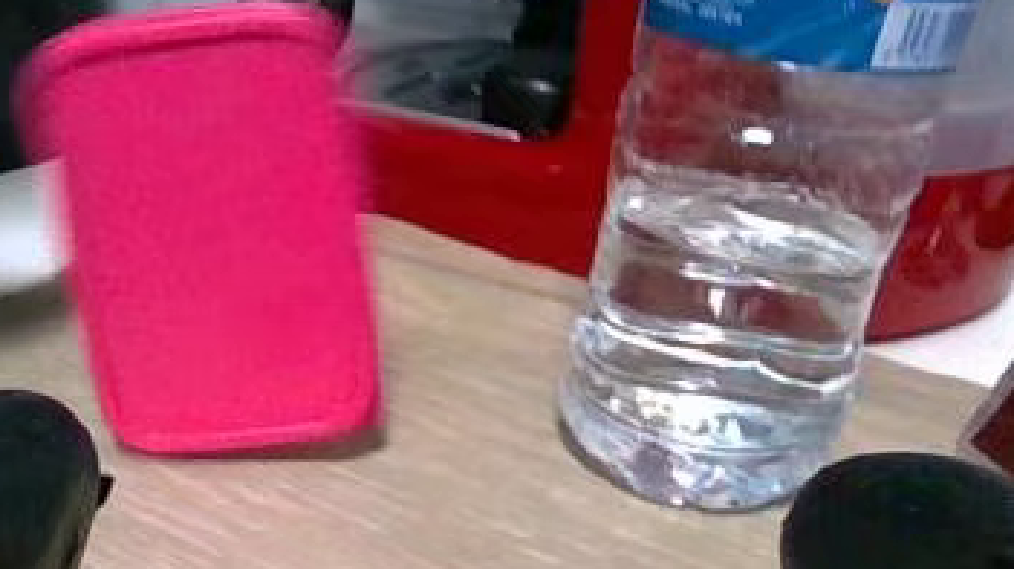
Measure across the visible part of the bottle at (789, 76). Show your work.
Real span ≈ 5.8 cm
Opposite edges: (640, 32), (931, 119)
Span in pixels = sqrt((931 - 640)^2 + (119 - 32)^2) = 304 px
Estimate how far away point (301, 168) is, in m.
0.246
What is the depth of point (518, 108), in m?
0.393
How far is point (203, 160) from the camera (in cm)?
24.6
